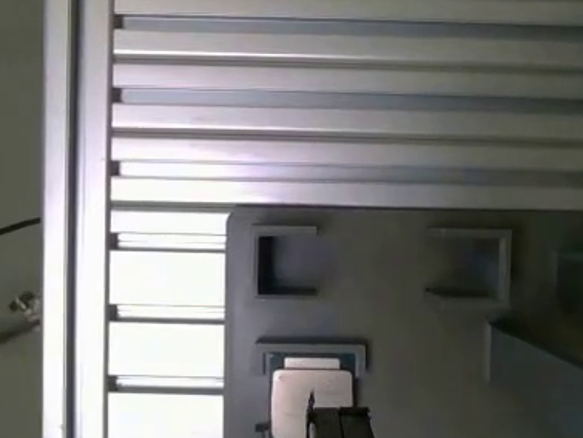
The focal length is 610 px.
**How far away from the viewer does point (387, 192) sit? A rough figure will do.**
34 centimetres

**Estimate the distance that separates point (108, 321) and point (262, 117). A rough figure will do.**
14 centimetres

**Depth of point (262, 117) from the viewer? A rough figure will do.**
34 centimetres

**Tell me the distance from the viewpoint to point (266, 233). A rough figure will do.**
29 centimetres

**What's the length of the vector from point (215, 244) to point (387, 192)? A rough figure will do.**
10 centimetres

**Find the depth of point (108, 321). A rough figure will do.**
34 centimetres

